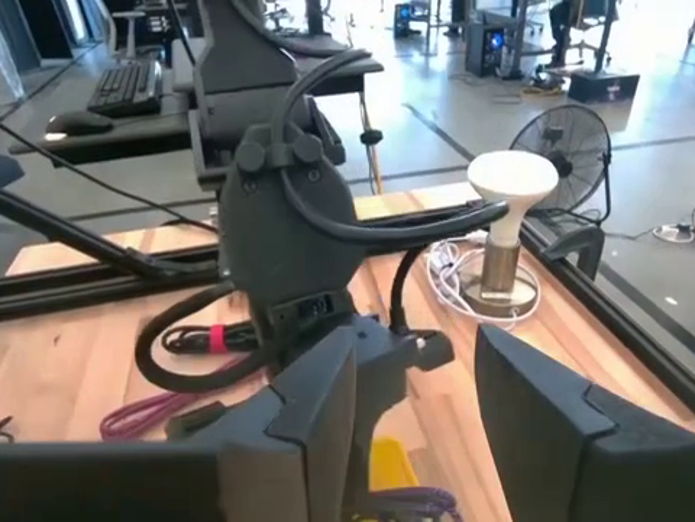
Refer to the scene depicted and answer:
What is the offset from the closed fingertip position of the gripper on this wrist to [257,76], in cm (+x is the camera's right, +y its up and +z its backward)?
(-7.0, 12.8, -17.2)

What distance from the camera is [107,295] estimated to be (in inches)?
23.92

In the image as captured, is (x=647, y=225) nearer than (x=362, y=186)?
Yes

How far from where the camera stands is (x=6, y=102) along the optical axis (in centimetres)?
442.0

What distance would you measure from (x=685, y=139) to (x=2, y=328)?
3.886m

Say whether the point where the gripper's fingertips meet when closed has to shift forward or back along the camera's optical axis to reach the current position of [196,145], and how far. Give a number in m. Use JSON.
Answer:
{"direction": "forward", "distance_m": 0.158}

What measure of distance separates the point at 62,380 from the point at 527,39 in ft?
16.259

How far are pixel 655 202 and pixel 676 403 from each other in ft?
8.098

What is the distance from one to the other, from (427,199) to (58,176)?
119.48 inches

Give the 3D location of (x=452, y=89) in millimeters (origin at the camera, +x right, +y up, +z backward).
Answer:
(1009, 1639, -4438)

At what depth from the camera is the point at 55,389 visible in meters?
0.494

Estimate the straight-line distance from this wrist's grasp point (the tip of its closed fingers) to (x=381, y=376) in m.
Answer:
0.135

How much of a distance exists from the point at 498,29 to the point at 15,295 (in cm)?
486.0

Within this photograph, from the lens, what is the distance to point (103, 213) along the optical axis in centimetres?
261.5

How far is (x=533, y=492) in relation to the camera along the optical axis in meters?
0.075

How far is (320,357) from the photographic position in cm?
8.5

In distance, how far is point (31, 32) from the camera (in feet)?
16.285

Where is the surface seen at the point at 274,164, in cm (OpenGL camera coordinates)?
(-3.1, 4.2, -20.6)

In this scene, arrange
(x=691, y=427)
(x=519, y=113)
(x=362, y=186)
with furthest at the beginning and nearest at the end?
(x=519, y=113) → (x=362, y=186) → (x=691, y=427)

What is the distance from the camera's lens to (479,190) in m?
0.485

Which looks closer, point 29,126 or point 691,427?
point 691,427

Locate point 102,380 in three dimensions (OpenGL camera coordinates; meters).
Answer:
(-0.255, -0.125, -0.501)

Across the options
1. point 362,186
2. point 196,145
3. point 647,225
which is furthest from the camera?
point 362,186

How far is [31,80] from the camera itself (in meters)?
4.866

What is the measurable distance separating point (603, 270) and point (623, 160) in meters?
1.319

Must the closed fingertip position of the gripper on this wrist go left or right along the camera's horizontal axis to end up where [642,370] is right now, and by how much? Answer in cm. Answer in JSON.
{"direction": "right", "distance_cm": 28.8}
